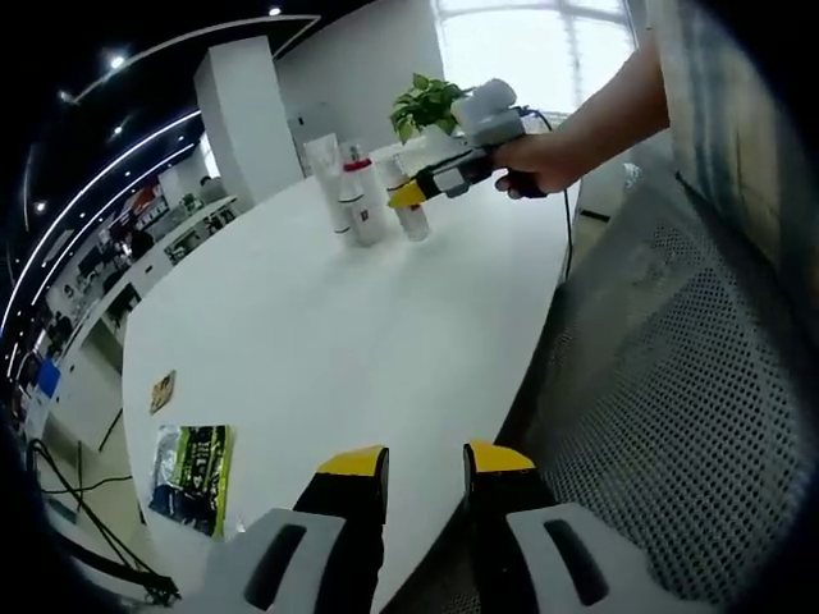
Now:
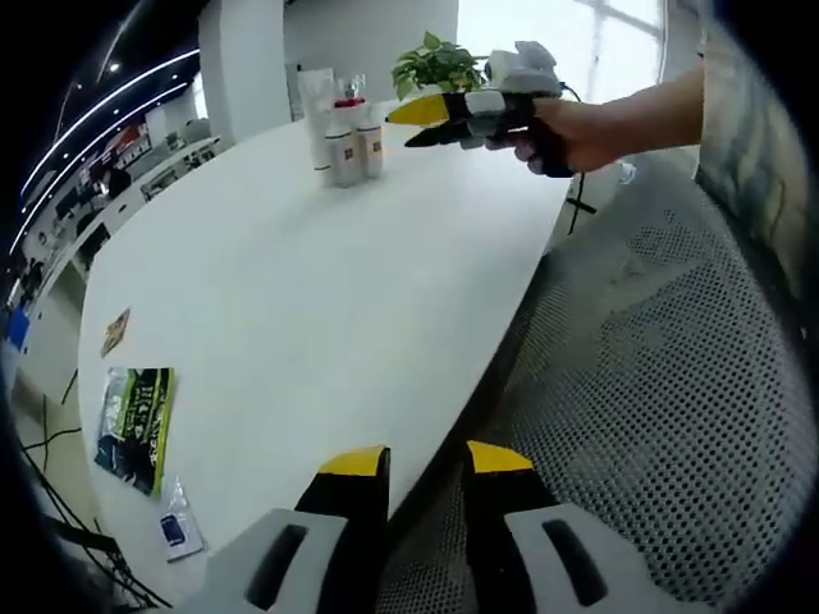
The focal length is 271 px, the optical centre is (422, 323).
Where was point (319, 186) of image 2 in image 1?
[340, 247]
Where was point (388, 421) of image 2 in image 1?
[429, 456]
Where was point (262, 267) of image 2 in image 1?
[301, 330]
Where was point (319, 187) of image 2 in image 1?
[340, 248]
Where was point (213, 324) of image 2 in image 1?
[261, 384]
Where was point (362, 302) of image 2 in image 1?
[396, 355]
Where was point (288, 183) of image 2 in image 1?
[311, 246]
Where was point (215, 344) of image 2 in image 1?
[266, 402]
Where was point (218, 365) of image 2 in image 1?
[271, 420]
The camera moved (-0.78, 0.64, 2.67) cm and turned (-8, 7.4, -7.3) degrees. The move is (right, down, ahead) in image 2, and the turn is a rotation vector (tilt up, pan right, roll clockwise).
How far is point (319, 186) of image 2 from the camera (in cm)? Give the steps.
Match in image 1: (340, 247)
Lens distortion: too large to triangulate
Depth by eye ≈ 34.9 cm
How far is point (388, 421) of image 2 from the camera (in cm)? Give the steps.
Match in image 1: (429, 456)
Lens distortion: too large to triangulate
Depth by eye ≈ 15.4 cm
